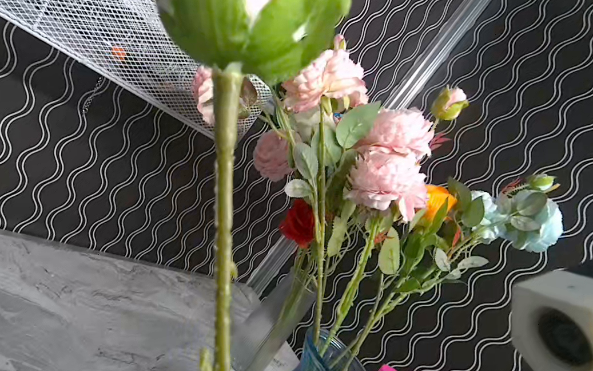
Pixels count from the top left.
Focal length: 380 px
What's the straight distance from the point at [165, 281] over to the point at [526, 295]? Use millimeters. Roughly is fine. -> 691 mm
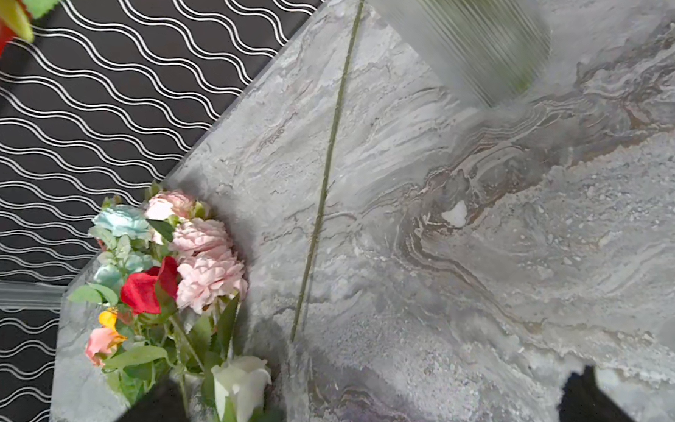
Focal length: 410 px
What's the straight distance from the point at [325, 72] over to the point at [605, 28]? Use millimeters. Roughly is fine. -> 284 mm
